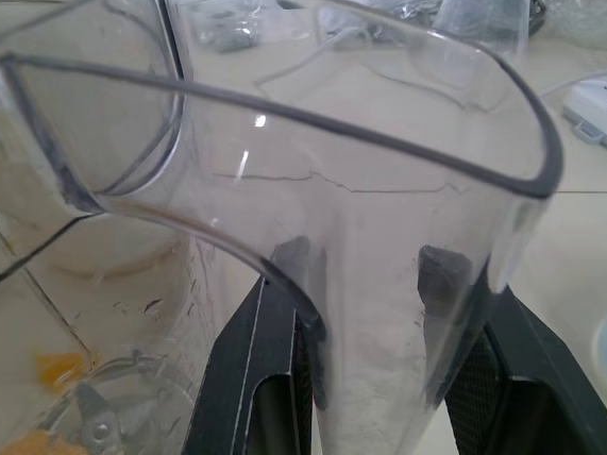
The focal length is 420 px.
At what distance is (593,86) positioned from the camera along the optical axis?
14.35 inches

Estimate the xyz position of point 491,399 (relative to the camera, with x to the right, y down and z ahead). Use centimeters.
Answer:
(2.8, 2.5, 6.2)

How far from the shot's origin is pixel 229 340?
0.213ft

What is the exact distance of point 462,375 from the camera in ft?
0.229

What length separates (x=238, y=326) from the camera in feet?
0.220

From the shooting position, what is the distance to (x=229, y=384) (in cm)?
5.9

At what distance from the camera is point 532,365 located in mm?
61

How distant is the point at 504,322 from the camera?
0.067 meters

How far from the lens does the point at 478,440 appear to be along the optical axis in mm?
65

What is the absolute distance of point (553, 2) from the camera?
1.545 feet

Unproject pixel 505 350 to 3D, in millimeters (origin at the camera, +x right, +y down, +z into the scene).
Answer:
(30, 18, 62)

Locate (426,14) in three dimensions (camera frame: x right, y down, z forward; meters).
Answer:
(0.116, -0.201, 0.398)

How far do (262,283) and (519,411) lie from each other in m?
0.044

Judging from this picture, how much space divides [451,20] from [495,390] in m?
0.426
